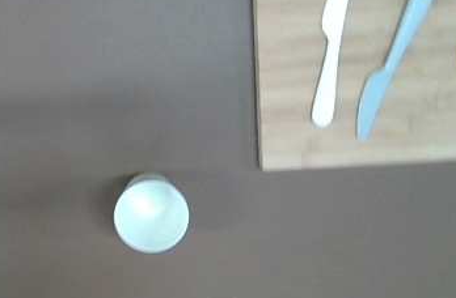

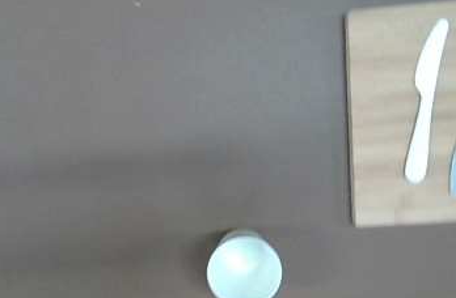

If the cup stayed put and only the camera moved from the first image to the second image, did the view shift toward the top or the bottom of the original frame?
The top
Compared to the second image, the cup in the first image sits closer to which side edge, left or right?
Left
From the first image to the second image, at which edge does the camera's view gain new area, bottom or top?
Top
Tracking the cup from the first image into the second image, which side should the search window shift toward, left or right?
Right
